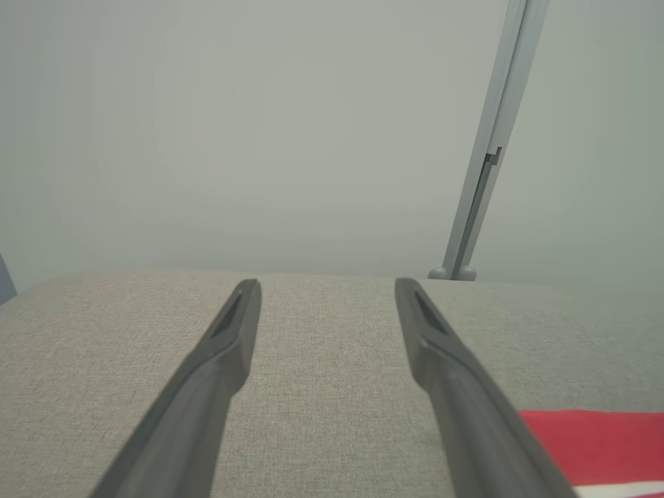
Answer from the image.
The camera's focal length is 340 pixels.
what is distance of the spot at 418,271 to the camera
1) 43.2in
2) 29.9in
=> 2
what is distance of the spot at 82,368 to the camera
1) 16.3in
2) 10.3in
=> 2
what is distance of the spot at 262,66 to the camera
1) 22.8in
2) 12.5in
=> 1
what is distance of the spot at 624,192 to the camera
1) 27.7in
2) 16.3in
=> 1
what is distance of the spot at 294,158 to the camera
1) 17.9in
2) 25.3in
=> 2
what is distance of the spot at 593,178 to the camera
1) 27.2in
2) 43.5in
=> 1
